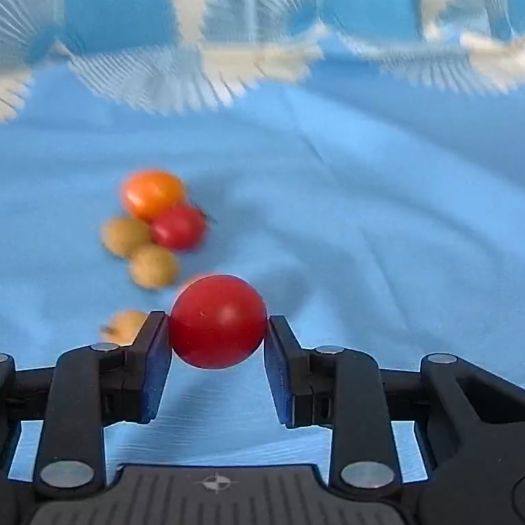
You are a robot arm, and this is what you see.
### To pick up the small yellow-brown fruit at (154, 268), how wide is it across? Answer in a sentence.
From the image, the width of the small yellow-brown fruit at (154, 268) is estimated at 2.9 centimetres.

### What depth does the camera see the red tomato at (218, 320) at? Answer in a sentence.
Seen from the camera, the red tomato at (218, 320) lies at a depth of 12.6 centimetres.

